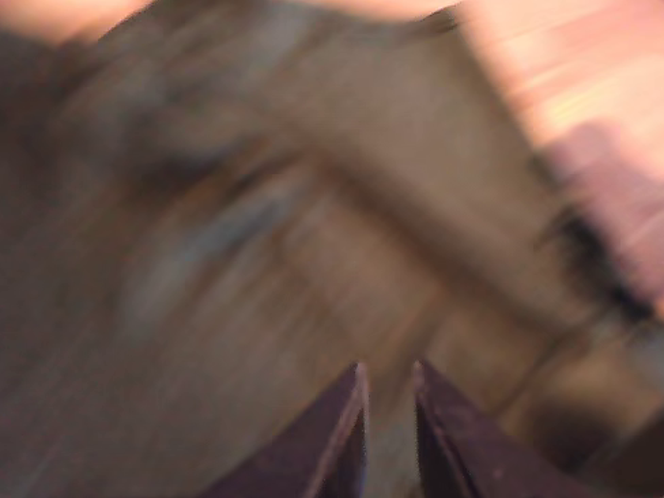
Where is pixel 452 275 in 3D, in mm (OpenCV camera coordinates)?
(54, 12, 272)

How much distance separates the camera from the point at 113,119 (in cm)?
25.7

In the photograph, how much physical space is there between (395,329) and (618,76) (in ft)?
0.957

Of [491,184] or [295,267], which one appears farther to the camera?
[491,184]

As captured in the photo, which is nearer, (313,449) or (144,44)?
(313,449)

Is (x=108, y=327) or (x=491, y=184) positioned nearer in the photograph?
(x=108, y=327)

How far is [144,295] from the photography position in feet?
0.721

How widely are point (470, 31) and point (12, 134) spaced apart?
10.64 inches

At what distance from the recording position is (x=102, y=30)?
0.922ft

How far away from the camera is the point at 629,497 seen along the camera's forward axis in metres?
0.238

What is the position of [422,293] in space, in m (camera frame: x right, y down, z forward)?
(0.039, 0.019, 0.261)

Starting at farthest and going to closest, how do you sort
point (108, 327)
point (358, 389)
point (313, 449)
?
point (108, 327) > point (358, 389) > point (313, 449)

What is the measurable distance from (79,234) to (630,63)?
0.395 meters

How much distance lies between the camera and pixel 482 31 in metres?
0.391

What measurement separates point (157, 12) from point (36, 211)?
0.125 m

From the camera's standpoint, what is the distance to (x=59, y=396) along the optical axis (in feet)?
0.635

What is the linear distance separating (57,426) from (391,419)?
0.357 feet

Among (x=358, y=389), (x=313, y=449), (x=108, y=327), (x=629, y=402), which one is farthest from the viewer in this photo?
(x=629, y=402)

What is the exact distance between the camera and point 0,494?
0.175 meters

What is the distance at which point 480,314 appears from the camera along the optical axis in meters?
0.265

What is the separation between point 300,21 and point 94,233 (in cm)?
17.2

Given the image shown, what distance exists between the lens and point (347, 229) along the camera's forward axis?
0.874 feet

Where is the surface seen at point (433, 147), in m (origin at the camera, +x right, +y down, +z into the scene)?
(0.052, -0.052, 0.314)
